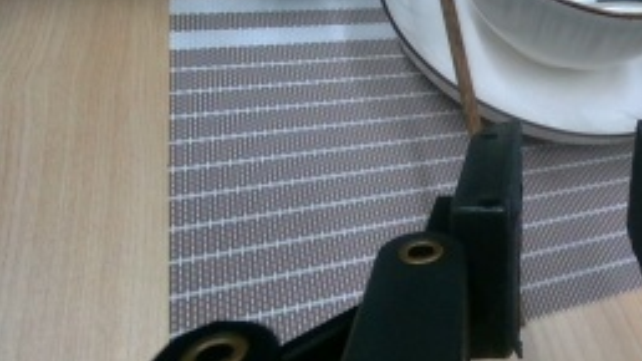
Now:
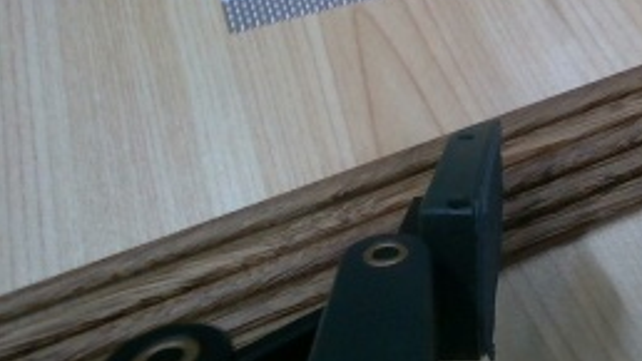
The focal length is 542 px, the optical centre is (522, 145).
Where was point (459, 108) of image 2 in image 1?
out of view
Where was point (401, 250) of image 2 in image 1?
on the gripper
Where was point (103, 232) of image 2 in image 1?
out of view
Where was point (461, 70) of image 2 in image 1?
out of view
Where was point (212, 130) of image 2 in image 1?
out of view
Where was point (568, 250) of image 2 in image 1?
out of view
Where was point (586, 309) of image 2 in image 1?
out of view
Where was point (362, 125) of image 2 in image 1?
out of view
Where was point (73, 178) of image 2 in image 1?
out of view
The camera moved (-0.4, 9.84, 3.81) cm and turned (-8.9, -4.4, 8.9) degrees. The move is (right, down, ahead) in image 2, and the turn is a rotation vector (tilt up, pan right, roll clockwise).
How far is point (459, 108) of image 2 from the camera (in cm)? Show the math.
In image 1: out of view, so can't triangulate
Estimated depth: about 13.7 cm
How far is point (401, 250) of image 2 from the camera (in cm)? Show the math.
In image 1: it moves with the camera, so can't triangulate
Estimated depth: about 7.0 cm
